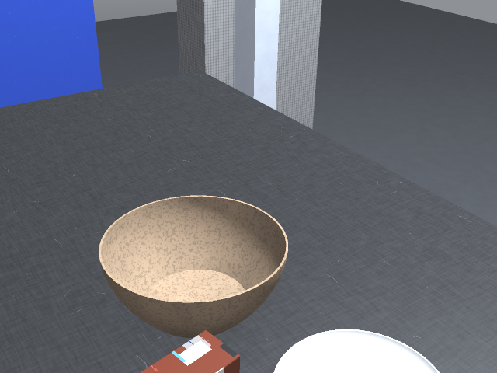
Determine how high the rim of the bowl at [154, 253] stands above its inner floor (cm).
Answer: Approximately 6.8 centimeters.
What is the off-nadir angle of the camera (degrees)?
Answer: Approximately 61°.
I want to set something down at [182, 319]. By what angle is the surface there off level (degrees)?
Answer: Approximately 71°.
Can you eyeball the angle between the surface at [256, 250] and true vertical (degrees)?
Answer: Approximately 29°.
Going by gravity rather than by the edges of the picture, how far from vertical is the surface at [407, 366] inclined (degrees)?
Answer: Approximately 65°.
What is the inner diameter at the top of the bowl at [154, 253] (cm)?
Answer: Approximately 16.6 centimeters.
